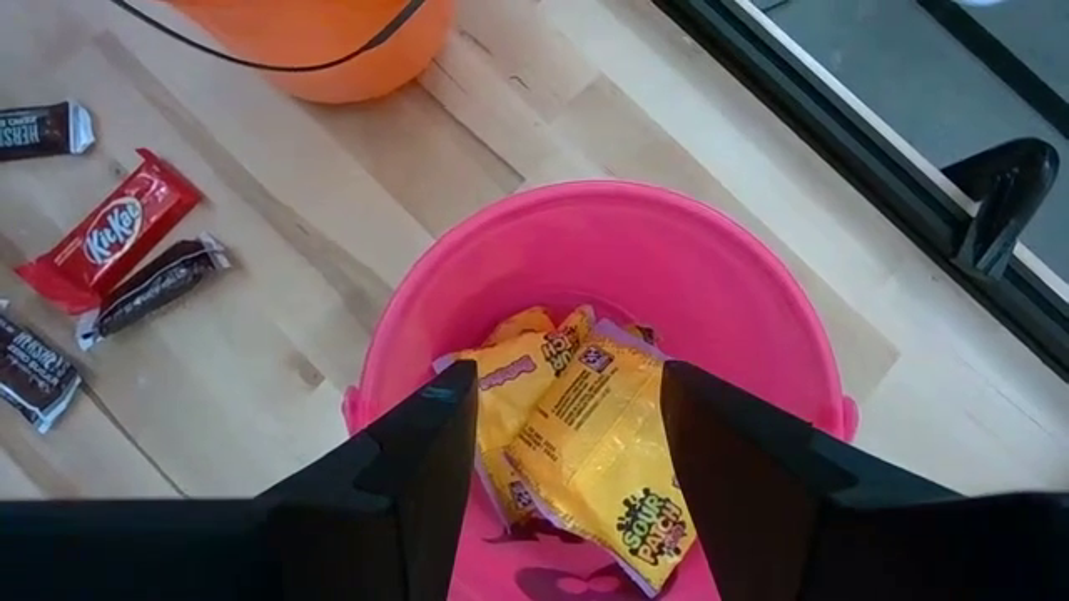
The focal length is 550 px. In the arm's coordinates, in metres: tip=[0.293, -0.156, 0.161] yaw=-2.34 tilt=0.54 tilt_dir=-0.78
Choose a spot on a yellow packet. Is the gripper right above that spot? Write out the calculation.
Yellow packet: pixel (588, 449)
Going straight down, the gripper lands at: (557, 392)
Gap right in the picture ~ 0.011 m
Gap up in the picture ~ -0.021 m
Picture right, in the arm's axes = (cos(yaw), sin(yaw)) = (cos(-2.34), sin(-2.34)) = (-0.696, -0.718)
Picture up, in the arm's axes = (-sin(yaw), cos(yaw)) = (0.718, -0.696)
Move = gap right * picture right + gap up * picture up = 0.011 * (-0.696, -0.718) + (-0.021) * (0.718, -0.696) = (-0.023, 0.007) m
Goal = tip + move = (0.293, -0.156) + (-0.023, 0.007) = (0.270, -0.149) m
Distance to move = sqrt((-0.023)**2 + 0.007**2) = 0.024 m
Lined up (within 0.02 m)? 0.024 >= 0.02, so no
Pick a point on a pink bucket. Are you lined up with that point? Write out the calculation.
Pink bucket: pixel (613, 244)
Going straight down, the gripper lands at: (557, 392)
Gap right in the picture ~ 0.019 m
Gap up in the picture ~ 0.053 m
Picture right, in the arm's axes = (cos(yaw), sin(yaw)) = (cos(-2.34), sin(-2.34)) = (-0.696, -0.718)
Picture up, in the arm's axes = (-sin(yaw), cos(yaw)) = (0.718, -0.696)
Move = gap right * picture right + gap up * picture up = 0.019 * (-0.696, -0.718) + 0.053 * (0.718, -0.696) = (0.025, -0.051) m
Goal = tip + move = (0.293, -0.156) + (0.025, -0.051) = (0.318, -0.207) m
Distance to move = sqrt(0.025**2 + (-0.051)**2) = 0.057 m
Lined up (within 0.02 m)? 0.057 >= 0.02, so no
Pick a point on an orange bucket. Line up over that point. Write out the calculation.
Orange bucket: pixel (339, 50)
Going straight down, the gripper lands at: (557, 392)
Gap right in the picture ~ -0.081 m
Gap up in the picture ~ 0.124 m
Picture right, in the arm's axes = (cos(yaw), sin(yaw)) = (cos(-2.34), sin(-2.34)) = (-0.696, -0.718)
Picture up, in the arm's axes = (-sin(yaw), cos(yaw)) = (0.718, -0.696)
Move = gap right * picture right + gap up * picture up = -0.081 * (-0.696, -0.718) + 0.124 * (0.718, -0.696) = (0.145, -0.028) m
Goal = tip + move = (0.293, -0.156) + (0.145, -0.028) = (0.438, -0.184) m
Distance to move = sqrt(0.145**2 + (-0.028)**2) = 0.148 m
Lined up before moving (within 0.02 m)? 0.148 >= 0.02, so no
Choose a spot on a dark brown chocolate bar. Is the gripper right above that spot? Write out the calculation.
Dark brown chocolate bar: pixel (42, 131)
Going straight down, the gripper lands at: (557, 392)
Gap right in the picture ~ -0.262 m
Gap up in the picture ~ 0.132 m
Picture right, in the arm's axes = (cos(yaw), sin(yaw)) = (cos(-2.34), sin(-2.34)) = (-0.696, -0.718)
Picture up, in the arm's axes = (-sin(yaw), cos(yaw)) = (0.718, -0.696)
Move = gap right * picture right + gap up * picture up = -0.262 * (-0.696, -0.718) + 0.132 * (0.718, -0.696) = (0.277, 0.096) m
Goal = tip + move = (0.293, -0.156) + (0.277, 0.096) = (0.570, -0.060) m
Distance to move = sqrt(0.277**2 + 0.096**2) = 0.293 m
Lined up (within 0.02 m)? 0.293 >= 0.02, so no
